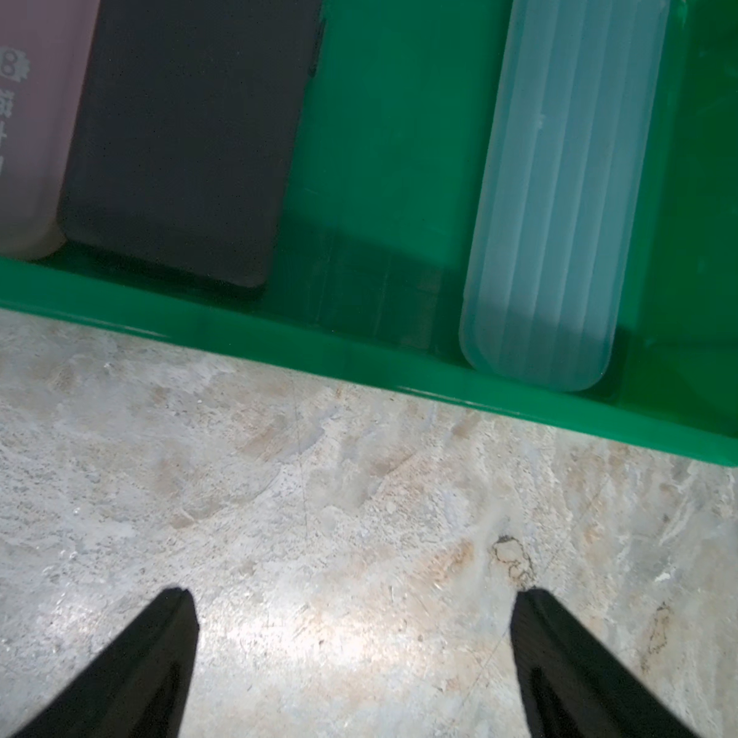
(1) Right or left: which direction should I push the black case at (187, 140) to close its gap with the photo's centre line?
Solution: Right.
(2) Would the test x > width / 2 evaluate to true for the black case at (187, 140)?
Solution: No.
